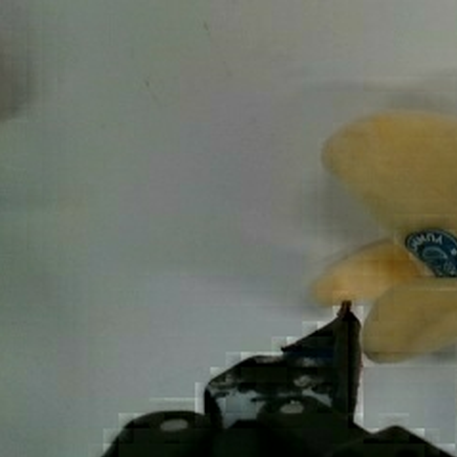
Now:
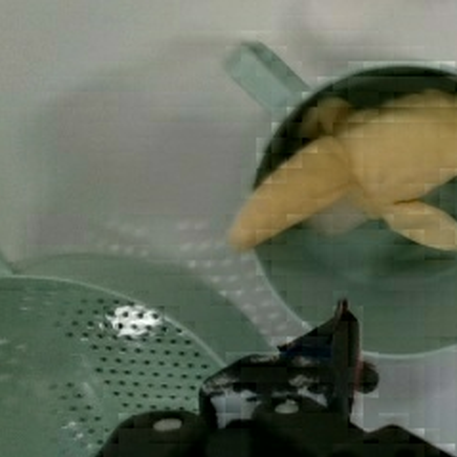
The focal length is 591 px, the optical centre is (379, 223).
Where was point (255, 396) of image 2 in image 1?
on the gripper
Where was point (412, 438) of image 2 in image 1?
on the gripper
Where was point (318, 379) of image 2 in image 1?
on the gripper
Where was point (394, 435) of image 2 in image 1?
on the gripper
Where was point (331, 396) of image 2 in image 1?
on the gripper
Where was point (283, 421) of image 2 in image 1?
on the gripper
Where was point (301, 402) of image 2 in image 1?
on the gripper
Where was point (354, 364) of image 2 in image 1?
on the gripper
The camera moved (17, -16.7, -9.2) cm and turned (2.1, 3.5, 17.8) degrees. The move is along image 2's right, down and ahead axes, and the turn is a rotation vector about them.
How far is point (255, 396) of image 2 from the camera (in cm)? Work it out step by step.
Same point in image 1: it moves with the camera, so can't triangulate
Depth by eye ≈ 10.6 cm
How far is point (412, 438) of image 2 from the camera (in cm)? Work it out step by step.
Same point in image 1: it moves with the camera, so can't triangulate
Depth by eye ≈ 8.3 cm
